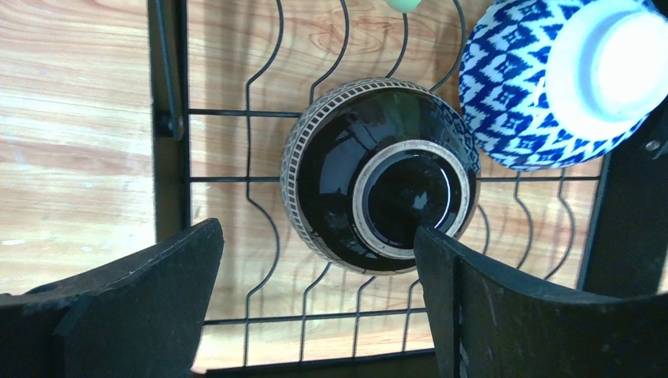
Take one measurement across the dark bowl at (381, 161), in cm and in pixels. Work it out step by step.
True size ≈ 9.7 cm
Edge pixels: (299, 233), (459, 115)
Apparent size = √((459 − 299)² + (233 − 115)²) = 199 px
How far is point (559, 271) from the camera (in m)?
0.277
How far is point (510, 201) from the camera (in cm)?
25.6
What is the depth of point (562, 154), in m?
0.186
